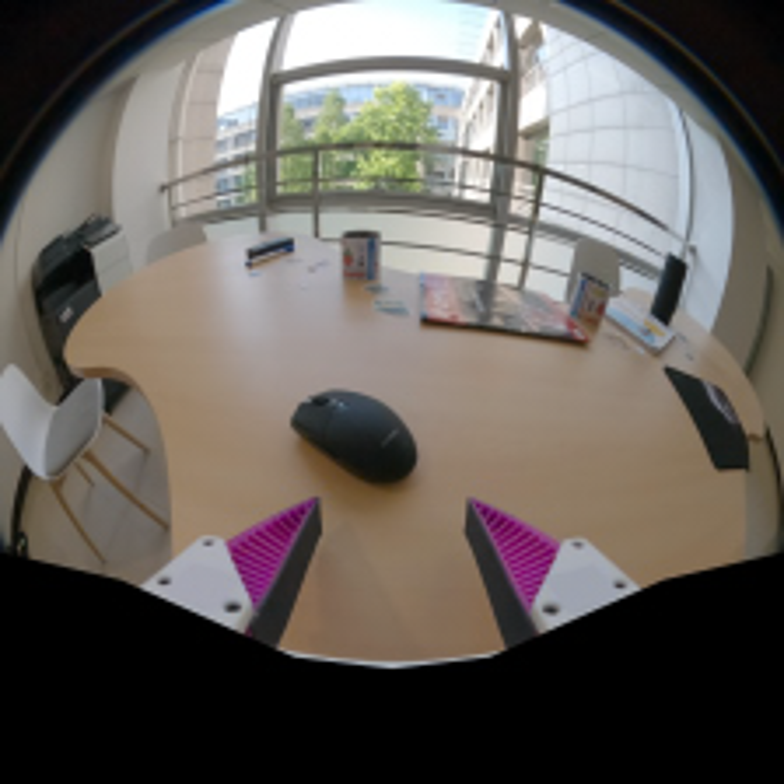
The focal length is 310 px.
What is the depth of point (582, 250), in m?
1.149
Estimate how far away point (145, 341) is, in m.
0.368
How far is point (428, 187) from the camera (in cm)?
148.5
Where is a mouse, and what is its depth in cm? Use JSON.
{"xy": [358, 432], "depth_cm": 22.0}
